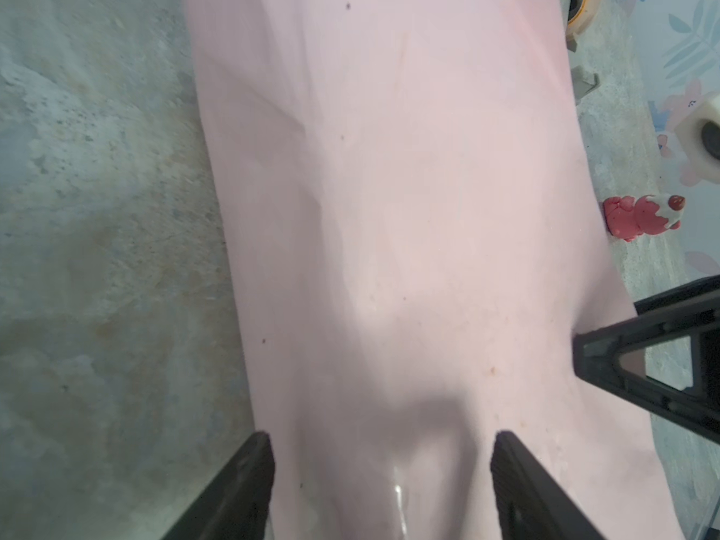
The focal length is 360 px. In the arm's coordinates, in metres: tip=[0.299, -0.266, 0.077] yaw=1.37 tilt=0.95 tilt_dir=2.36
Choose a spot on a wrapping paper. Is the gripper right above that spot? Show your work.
Wrapping paper: pixel (410, 190)
Spot straight below the gripper: (388, 444)
Error right in the image ≈ -0.005 m, after correcting for the viewing angle (in raw pixels, the point is right of the landing spot)
Error up in the image ≈ 0.059 m
Image right, in the arm's axes = (cos(yaw), sin(yaw)) = (cos(1.37), sin(1.37)) = (0.199, 0.980)
Image up, in the arm's axes = (-sin(yaw), cos(yaw)) = (-0.980, 0.199)
Move = error right * image right + error up * image up = -0.005 * (0.199, 0.980) + 0.059 * (-0.980, 0.199) = (-0.059, 0.007) m
Target = tip + move = (0.299, -0.266) + (-0.059, 0.007) = (0.240, -0.259) m
Length of the move = sqrt((-0.059)^2 + 0.007^2) = 0.059 m
Lined up (within 0.02 m)? 0.059 >= 0.02, so no
